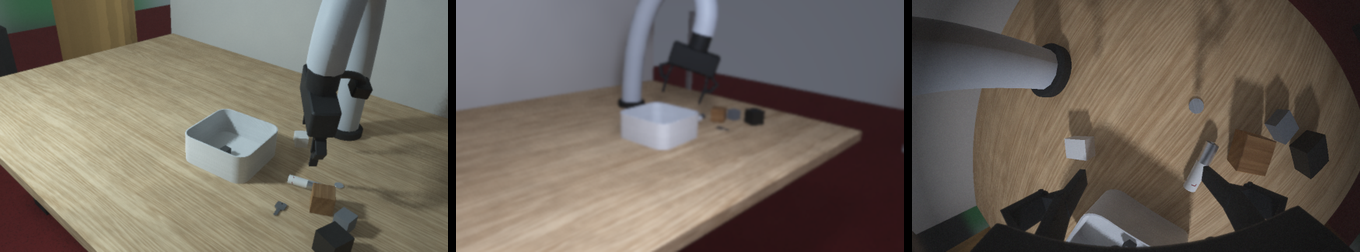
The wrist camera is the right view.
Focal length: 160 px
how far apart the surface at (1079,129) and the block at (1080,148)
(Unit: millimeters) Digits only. 37
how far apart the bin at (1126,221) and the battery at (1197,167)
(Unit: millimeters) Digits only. 109
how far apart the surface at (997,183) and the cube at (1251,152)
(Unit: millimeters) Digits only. 610
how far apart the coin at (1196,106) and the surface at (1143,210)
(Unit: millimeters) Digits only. 159
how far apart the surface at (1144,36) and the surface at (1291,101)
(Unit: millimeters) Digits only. 222
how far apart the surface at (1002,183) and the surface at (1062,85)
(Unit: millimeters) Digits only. 380
